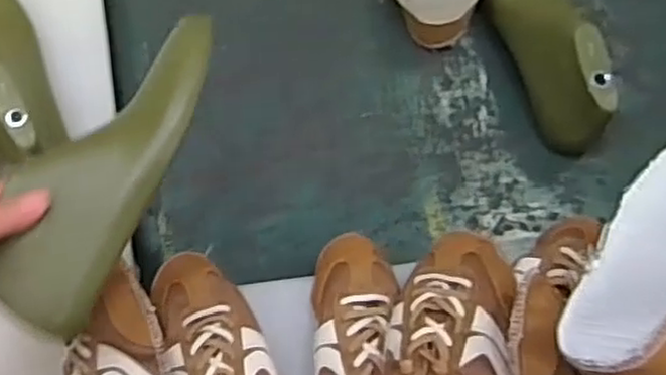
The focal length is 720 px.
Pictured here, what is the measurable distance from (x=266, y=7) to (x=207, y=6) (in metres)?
0.061

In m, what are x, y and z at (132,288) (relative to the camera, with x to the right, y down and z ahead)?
(-0.158, 0.079, 0.545)

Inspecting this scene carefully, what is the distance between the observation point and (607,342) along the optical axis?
17.80 inches

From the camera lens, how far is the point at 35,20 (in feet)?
2.179

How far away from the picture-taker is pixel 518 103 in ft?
2.553

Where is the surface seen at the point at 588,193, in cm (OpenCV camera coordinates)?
(23.8, 0.9, 75.2)

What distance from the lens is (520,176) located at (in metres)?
0.750

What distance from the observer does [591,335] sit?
18.02 inches

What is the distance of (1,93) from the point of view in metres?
0.560

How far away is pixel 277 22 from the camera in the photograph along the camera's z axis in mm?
746

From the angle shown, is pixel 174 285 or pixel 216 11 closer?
pixel 174 285

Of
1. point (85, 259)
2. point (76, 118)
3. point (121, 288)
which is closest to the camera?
point (85, 259)

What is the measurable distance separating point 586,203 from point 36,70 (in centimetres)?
53.5

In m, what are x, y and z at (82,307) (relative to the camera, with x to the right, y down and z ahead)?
(-0.169, 0.080, 0.461)

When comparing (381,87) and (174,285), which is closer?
(174,285)

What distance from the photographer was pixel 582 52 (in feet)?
2.292

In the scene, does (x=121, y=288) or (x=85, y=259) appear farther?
(x=121, y=288)

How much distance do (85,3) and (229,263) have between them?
0.292 m

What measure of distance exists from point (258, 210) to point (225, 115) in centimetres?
10.2

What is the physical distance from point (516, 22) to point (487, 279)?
0.282 m

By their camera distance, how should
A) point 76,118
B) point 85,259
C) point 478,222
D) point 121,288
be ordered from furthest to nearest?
point 478,222
point 76,118
point 121,288
point 85,259

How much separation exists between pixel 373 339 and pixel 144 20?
1.298ft

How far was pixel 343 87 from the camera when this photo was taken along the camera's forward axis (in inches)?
29.10
